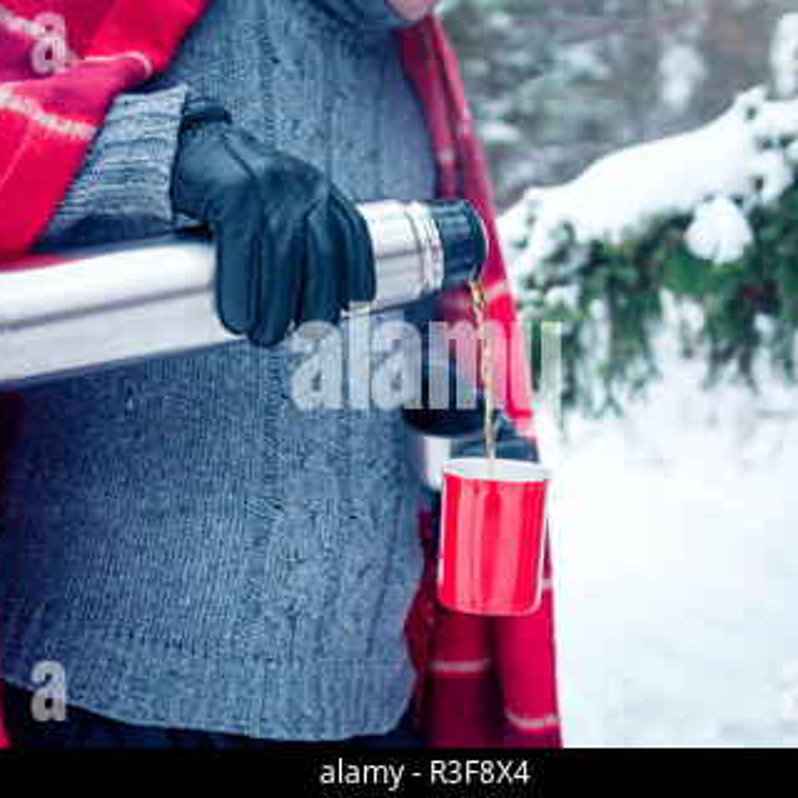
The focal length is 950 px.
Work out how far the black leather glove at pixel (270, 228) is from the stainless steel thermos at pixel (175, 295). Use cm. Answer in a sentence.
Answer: The black leather glove at pixel (270, 228) and the stainless steel thermos at pixel (175, 295) are 6.7 cm apart.
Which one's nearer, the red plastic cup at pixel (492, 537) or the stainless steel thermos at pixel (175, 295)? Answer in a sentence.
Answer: Between the red plastic cup at pixel (492, 537) and the stainless steel thermos at pixel (175, 295), the one that comes first in depth is the stainless steel thermos.
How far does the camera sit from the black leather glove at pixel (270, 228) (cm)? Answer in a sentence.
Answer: Along the camera's viewing axis, the black leather glove at pixel (270, 228) is 52.0 cm out.
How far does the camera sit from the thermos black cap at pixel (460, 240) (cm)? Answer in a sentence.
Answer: The distance from the camera to the thermos black cap at pixel (460, 240) is 59.5 cm.
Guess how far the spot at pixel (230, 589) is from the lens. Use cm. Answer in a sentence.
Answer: The image puts the spot at pixel (230, 589) at a depth of 62.7 cm.
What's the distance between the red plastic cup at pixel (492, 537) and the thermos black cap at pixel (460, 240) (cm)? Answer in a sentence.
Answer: distance from the red plastic cup at pixel (492, 537) to the thermos black cap at pixel (460, 240) is roughly 19.8 cm
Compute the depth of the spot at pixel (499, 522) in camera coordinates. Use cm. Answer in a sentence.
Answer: The distance from the camera to the spot at pixel (499, 522) comes out to 63.3 cm.
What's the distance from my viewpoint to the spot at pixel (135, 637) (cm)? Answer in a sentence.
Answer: The spot at pixel (135, 637) has a depth from the camera of 62.0 cm.
